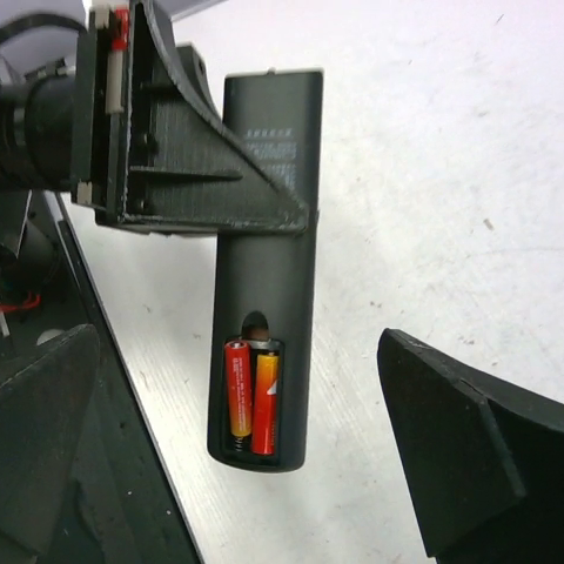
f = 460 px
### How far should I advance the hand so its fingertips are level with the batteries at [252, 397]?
0.4 in

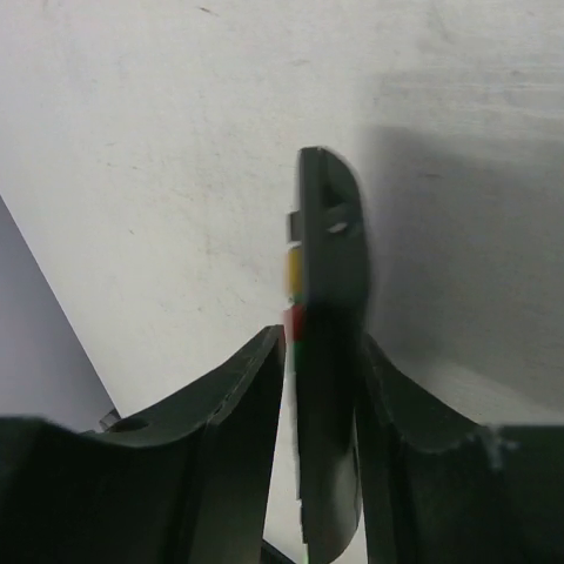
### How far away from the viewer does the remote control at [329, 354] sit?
4.4 in

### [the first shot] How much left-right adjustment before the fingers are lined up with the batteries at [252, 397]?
0.2 in right

